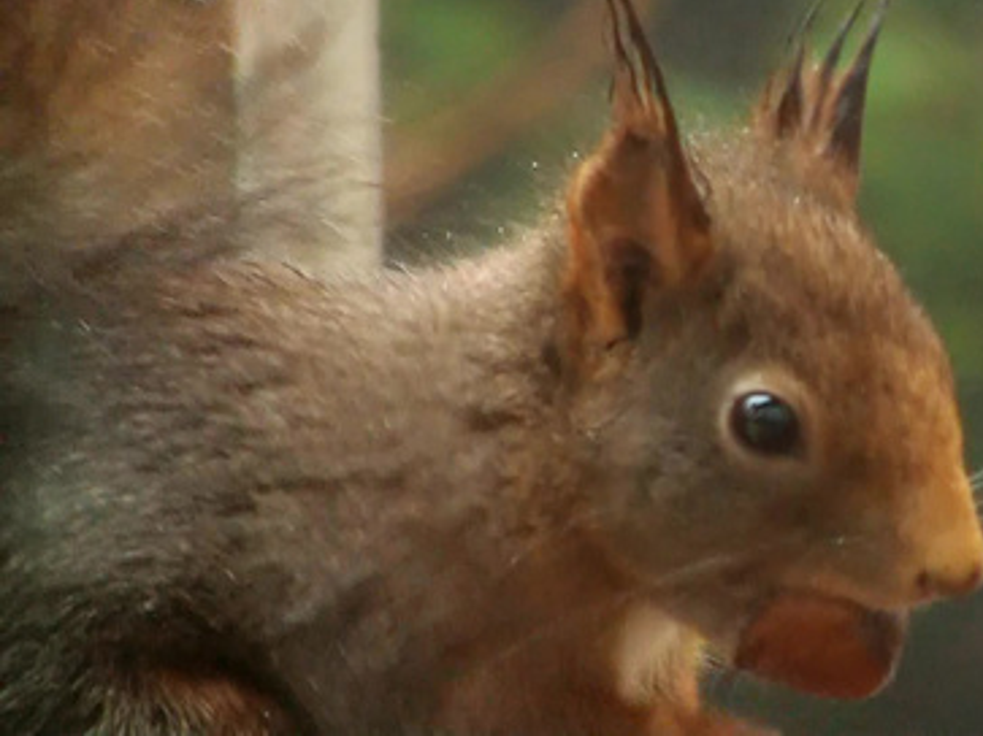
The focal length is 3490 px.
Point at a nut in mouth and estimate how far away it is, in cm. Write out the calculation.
Position in the image: (821, 645)
Edges: (740, 639), (900, 650)
Span in the image = sqrt((900 - 740)^2 + (650 - 639)^2) = 160 px
Physical span: about 1.8 cm
Depth = focal length * physical span / span in the image = 3490 * 1.8 / 160 = 39.3 cm
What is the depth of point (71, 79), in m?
0.425
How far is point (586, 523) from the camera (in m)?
0.400
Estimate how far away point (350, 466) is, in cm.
39.8
